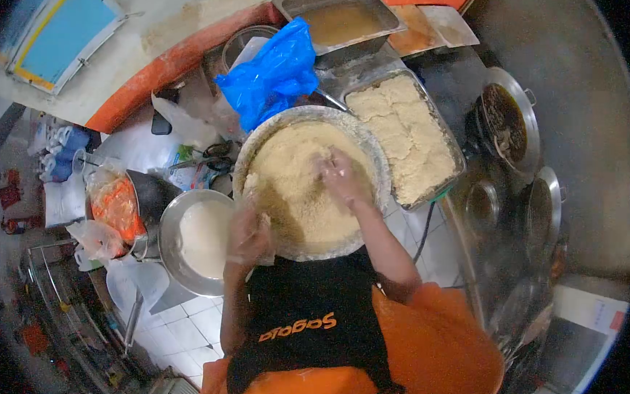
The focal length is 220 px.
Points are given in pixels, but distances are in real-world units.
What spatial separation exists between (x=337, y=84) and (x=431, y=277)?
163.5cm

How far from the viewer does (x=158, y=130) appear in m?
0.55

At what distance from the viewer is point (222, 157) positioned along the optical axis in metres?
0.54

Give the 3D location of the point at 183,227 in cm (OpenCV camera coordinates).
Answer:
(-36.1, 8.9, 53.9)

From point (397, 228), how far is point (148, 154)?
1.57m

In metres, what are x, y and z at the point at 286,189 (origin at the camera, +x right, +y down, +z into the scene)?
(-0.060, -0.015, 0.476)

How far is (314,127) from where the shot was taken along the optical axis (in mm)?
511

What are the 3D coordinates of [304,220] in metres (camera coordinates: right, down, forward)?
(-0.024, 0.053, 0.512)

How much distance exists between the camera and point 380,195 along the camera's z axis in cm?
49.4

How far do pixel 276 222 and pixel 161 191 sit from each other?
37.4 cm

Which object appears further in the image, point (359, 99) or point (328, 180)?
point (359, 99)

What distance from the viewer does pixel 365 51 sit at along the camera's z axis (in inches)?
25.33

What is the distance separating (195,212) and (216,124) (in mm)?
248

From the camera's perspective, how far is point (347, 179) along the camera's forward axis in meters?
0.42

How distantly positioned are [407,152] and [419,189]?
103mm

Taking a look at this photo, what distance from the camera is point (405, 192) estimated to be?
1.838 ft

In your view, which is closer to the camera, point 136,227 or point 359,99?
point 136,227

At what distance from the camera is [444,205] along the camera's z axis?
898 mm

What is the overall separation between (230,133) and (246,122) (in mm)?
75

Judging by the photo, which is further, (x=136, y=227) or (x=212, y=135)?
(x=212, y=135)

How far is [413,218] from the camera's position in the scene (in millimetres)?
1526
